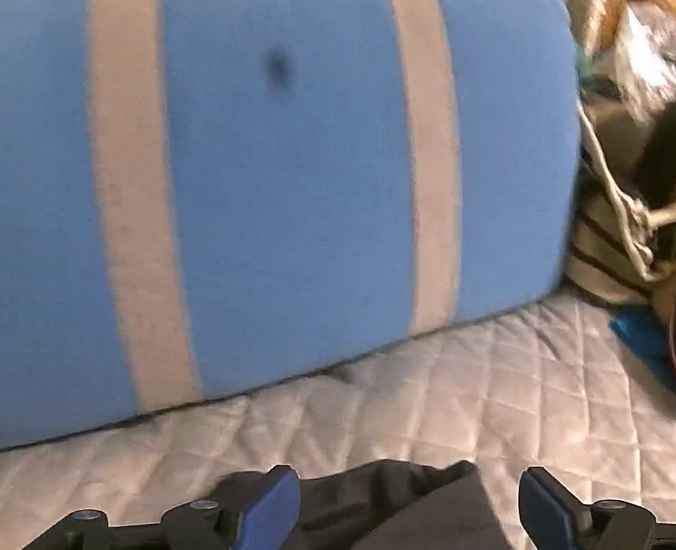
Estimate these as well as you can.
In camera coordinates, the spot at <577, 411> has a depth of 35.4 cm.
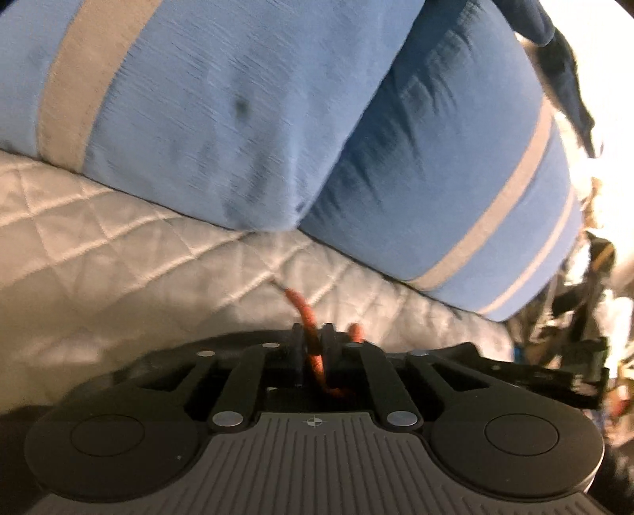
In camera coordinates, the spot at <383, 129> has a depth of 22.1 cm.
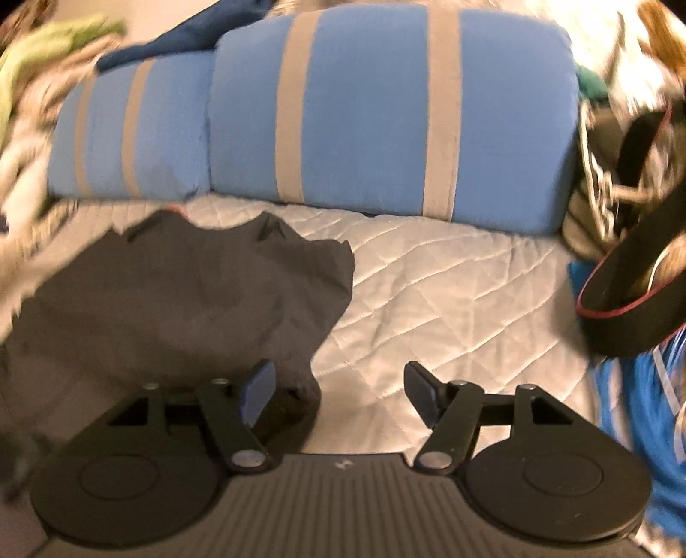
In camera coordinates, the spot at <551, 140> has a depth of 30.8 cm.
